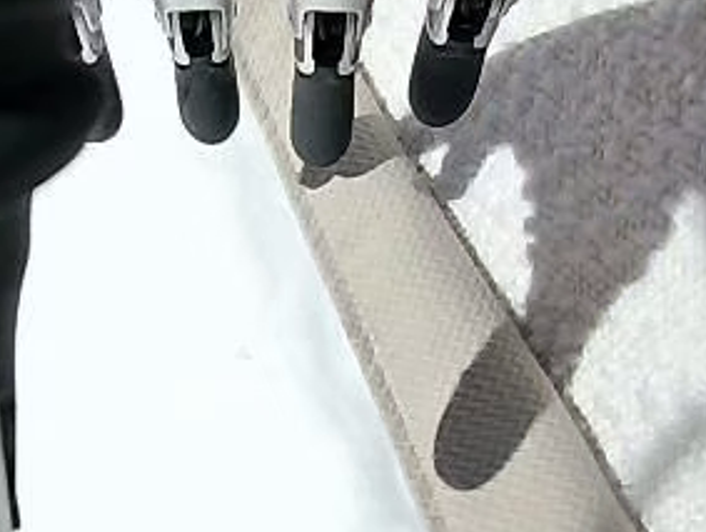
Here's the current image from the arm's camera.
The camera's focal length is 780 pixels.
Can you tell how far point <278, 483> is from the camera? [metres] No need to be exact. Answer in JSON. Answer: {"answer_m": 0.22}
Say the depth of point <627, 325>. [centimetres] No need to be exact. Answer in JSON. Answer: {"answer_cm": 18}
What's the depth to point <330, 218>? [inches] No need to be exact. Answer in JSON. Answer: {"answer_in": 9}
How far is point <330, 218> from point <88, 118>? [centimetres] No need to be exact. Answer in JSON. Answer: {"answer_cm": 18}
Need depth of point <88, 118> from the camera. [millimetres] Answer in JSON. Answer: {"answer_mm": 59}
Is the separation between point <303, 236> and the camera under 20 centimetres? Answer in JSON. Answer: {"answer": false}
